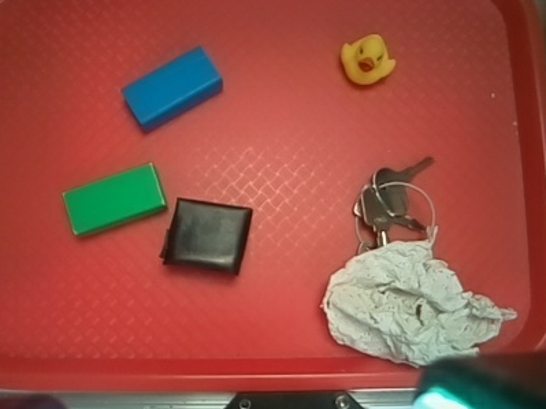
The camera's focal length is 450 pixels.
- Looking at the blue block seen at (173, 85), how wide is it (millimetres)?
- about 32 mm
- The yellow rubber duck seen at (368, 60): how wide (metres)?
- about 0.030 m
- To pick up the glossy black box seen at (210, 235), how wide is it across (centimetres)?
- about 4.7 cm
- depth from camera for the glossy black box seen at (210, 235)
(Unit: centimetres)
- about 27.2 cm
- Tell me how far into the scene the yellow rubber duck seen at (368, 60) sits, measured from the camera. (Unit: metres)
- about 0.283 m
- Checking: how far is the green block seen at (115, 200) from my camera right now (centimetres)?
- about 28.1 cm
